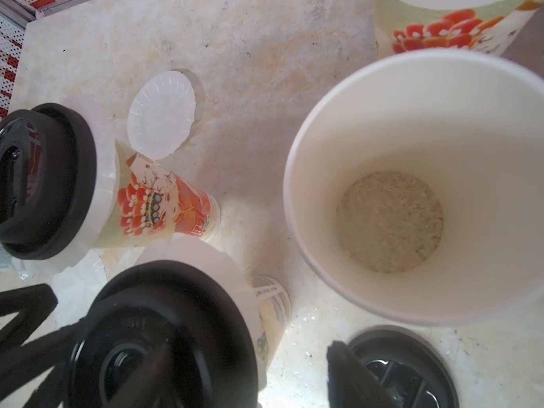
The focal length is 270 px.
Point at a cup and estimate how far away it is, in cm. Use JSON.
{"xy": [458, 118], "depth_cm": 10.9}
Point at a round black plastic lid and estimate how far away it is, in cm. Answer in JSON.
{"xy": [400, 360], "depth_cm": 21.1}
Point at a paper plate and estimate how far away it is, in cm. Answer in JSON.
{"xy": [161, 112], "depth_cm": 36.6}
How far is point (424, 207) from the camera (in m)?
0.18
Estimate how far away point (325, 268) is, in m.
0.10
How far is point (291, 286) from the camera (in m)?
0.27
